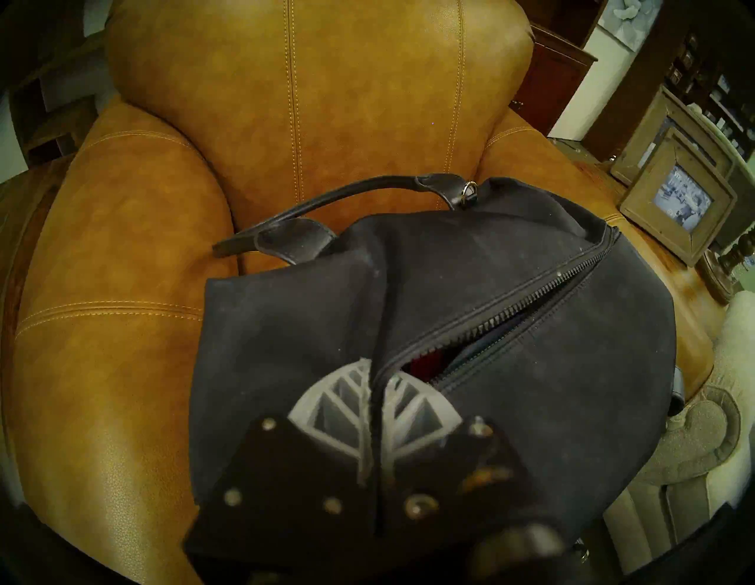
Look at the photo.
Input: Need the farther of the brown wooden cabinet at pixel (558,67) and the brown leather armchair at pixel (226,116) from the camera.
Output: The brown wooden cabinet
